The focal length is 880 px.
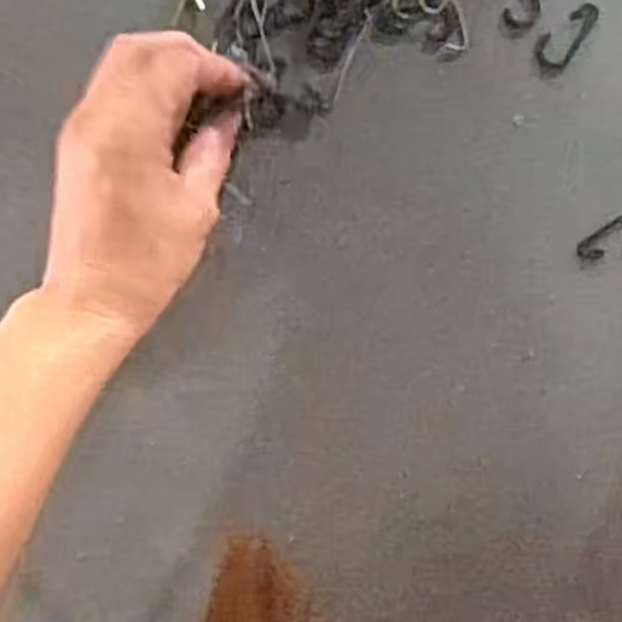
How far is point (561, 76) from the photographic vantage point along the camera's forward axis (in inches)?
16.93

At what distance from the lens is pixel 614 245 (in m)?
0.432

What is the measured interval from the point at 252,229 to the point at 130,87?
0.102 meters

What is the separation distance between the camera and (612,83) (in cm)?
42.9

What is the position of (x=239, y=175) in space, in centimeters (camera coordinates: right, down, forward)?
(-3.3, -6.4, 43.1)

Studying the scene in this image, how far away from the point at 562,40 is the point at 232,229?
0.607 ft

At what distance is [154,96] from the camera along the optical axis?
1.158ft

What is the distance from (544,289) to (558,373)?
0.044m

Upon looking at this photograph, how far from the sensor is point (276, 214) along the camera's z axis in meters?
0.437

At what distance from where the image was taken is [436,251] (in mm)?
442

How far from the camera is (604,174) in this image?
432mm

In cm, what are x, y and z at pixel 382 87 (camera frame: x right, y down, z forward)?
(3.6, -10.8, 43.3)

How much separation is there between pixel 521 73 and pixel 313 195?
0.387 feet

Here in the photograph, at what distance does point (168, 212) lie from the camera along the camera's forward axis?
35.4 cm

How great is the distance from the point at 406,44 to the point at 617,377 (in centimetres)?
19.5

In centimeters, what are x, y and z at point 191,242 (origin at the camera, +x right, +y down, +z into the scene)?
(-4.7, -2.7, 36.3)

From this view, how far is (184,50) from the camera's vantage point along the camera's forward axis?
0.372 metres

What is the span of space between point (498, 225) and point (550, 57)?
0.275ft
